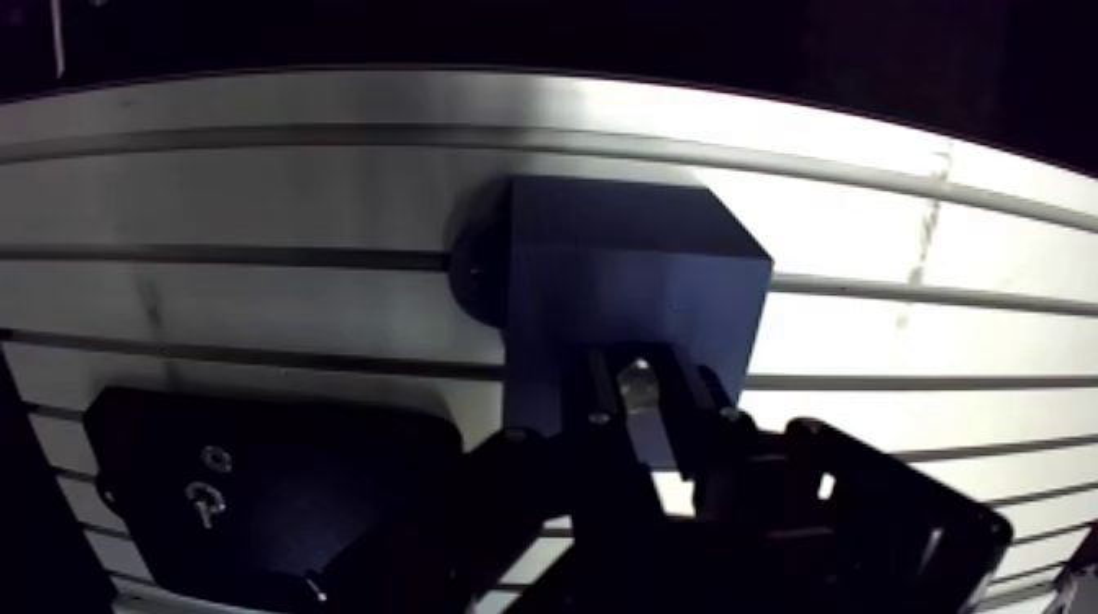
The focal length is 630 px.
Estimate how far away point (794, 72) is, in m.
0.21
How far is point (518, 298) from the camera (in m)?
0.17
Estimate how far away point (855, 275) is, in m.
0.24
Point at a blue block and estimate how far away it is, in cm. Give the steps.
Position in the image: (642, 266)
Endpoints: (508, 304), (761, 313)
Size in pixels = sqrt((761 - 508)^2 + (313 - 304)^2) = 253 px
Real size: about 7.3 cm
Distance = focal length * real size / size in pixels = 630 * 7.3 / 253 = 18.2 cm
